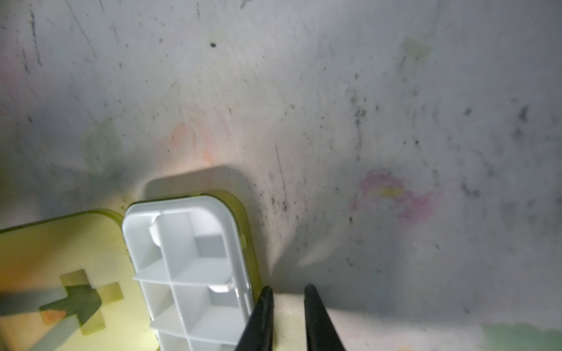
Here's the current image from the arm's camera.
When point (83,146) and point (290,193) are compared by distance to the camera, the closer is point (290,193).
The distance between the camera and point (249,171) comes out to 9.2 cm.
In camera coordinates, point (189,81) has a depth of 9.2 cm.
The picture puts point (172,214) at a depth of 9.4 cm.
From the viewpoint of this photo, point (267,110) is 8.4 cm away.
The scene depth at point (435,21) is 6.2 cm.
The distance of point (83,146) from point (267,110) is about 12.3 cm.
